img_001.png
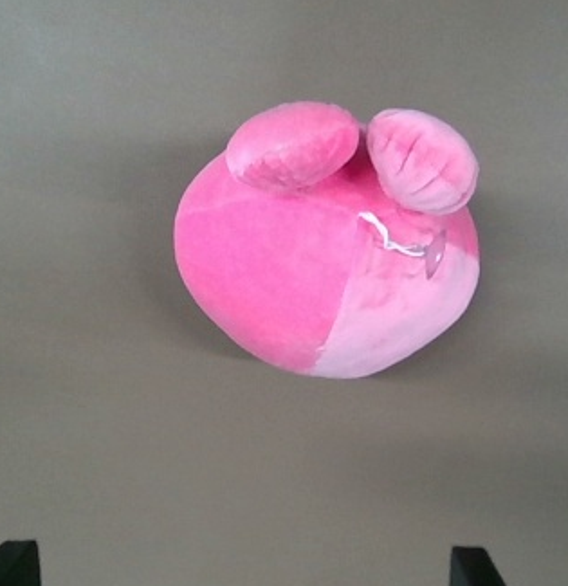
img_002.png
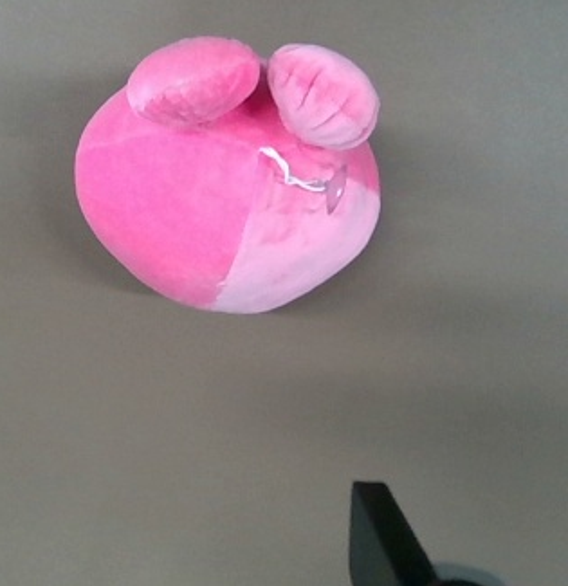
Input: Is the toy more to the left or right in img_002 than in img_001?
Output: left
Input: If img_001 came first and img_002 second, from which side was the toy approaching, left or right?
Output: right
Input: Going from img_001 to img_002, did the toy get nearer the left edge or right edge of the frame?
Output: left edge
